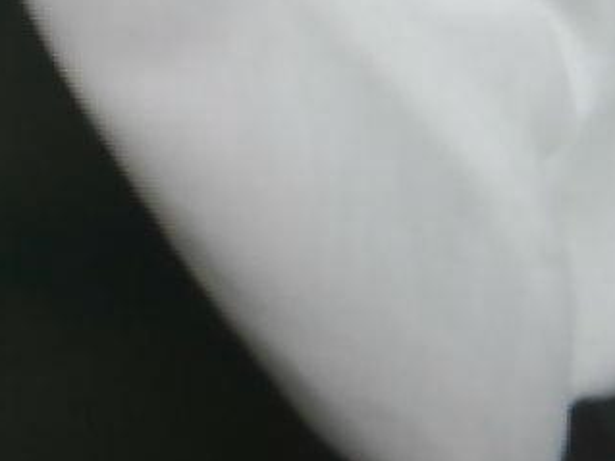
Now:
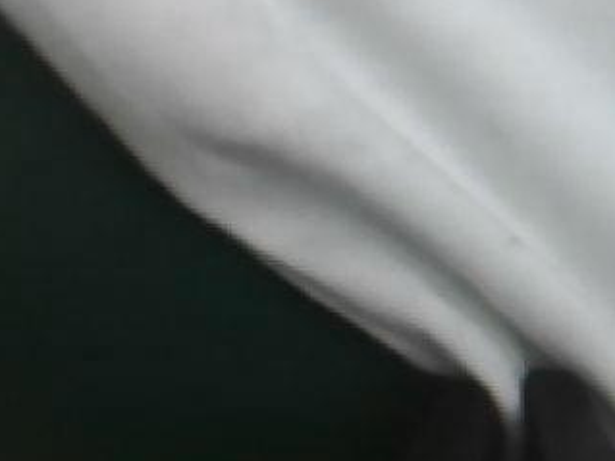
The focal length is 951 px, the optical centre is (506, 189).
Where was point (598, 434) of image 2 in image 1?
on the gripper
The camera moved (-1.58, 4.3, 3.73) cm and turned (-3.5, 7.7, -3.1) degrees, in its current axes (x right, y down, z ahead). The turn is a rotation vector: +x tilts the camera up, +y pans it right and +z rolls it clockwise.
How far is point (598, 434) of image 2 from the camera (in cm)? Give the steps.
In image 1: it moves with the camera, so can't triangulate
Depth ≈ 9.9 cm
